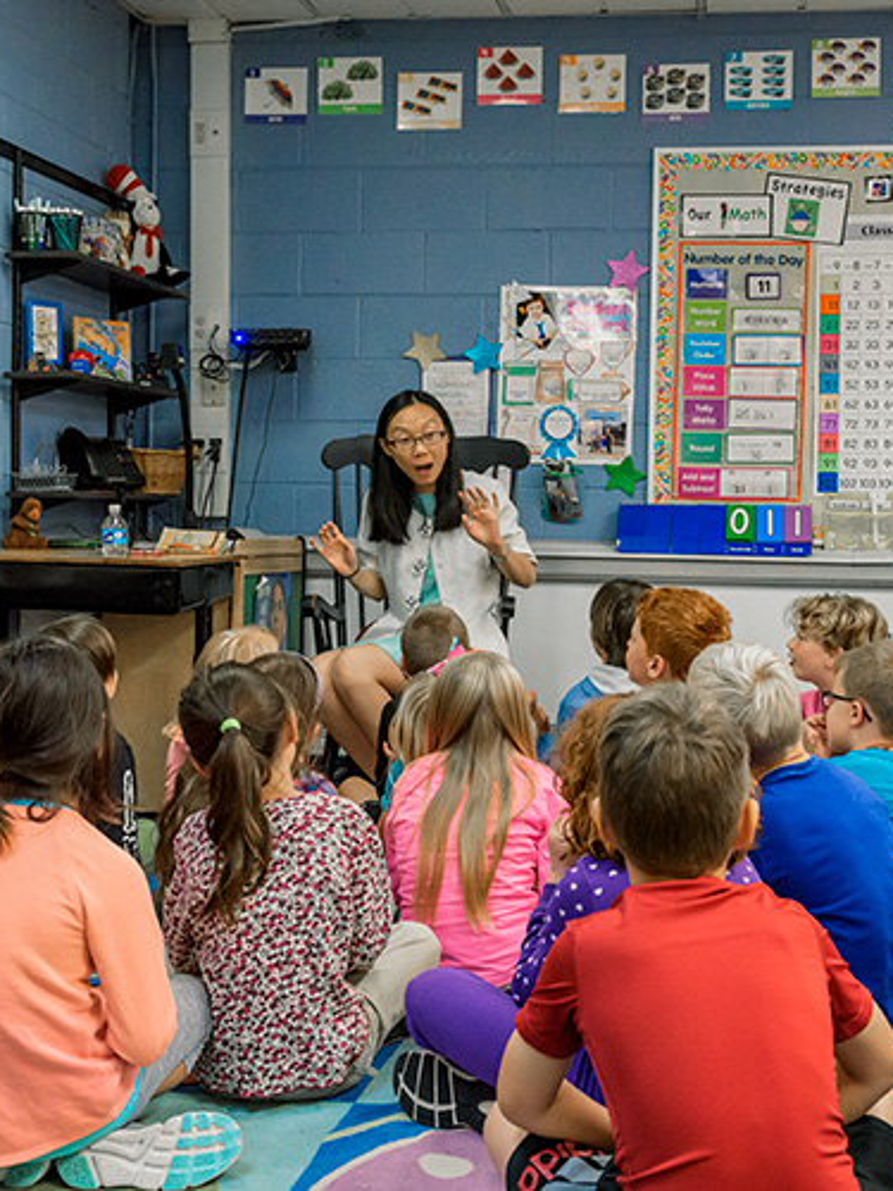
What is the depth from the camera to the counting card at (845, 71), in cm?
469.1
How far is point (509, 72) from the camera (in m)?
4.812
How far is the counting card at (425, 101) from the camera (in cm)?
485.5
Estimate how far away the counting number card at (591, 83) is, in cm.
478.1
